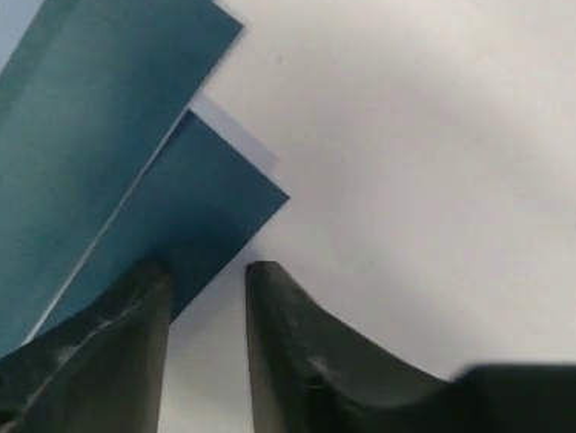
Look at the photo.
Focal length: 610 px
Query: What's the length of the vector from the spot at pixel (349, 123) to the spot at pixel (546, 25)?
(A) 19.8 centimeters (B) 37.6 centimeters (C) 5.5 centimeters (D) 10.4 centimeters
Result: C
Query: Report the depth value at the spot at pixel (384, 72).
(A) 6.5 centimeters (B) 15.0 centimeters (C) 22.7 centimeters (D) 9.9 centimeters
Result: B
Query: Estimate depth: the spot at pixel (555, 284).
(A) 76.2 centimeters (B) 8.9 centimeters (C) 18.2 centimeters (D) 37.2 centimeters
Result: C
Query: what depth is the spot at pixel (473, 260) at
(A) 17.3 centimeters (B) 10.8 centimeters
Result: A
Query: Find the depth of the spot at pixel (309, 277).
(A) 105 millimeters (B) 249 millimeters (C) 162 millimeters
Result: C
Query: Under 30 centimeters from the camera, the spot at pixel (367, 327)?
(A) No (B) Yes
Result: B
